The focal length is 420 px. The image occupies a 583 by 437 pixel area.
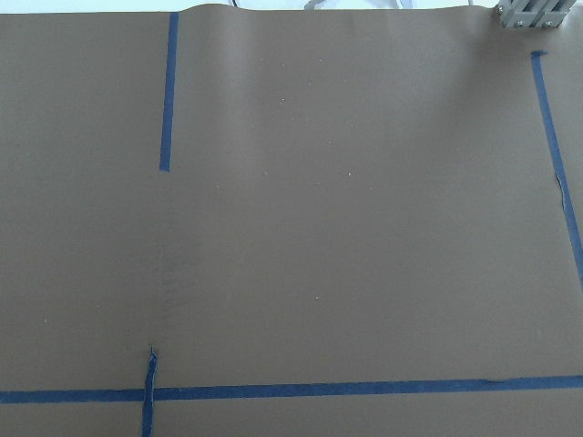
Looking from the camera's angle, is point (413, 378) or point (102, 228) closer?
point (413, 378)

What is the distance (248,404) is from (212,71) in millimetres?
334

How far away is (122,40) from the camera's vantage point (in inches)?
18.27

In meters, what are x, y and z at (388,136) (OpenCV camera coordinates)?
(0.099, -0.087, 0.436)

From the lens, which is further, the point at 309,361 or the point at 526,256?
the point at 526,256

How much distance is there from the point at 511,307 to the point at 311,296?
184mm

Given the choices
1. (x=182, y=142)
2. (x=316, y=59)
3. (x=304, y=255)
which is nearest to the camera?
(x=304, y=255)

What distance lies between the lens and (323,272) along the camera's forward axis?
1.292 ft

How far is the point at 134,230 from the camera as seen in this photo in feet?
1.321

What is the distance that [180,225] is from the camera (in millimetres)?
405

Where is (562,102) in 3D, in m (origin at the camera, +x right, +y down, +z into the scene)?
(0.289, -0.127, 0.451)

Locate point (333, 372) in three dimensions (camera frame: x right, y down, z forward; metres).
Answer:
(0.036, 0.132, 0.368)

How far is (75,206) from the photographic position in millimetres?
409

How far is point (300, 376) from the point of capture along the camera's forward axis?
36.7 cm

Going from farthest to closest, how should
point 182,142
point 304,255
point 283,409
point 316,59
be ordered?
point 316,59
point 182,142
point 304,255
point 283,409

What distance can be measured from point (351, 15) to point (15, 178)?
39.3cm

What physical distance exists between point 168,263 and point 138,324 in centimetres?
6.0

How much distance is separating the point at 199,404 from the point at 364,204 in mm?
234

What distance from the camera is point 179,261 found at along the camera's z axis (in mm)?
394

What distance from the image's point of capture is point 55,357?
368 millimetres

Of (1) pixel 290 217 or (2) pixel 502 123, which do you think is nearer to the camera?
(1) pixel 290 217

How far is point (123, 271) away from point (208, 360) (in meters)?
0.114

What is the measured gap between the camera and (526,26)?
477 millimetres
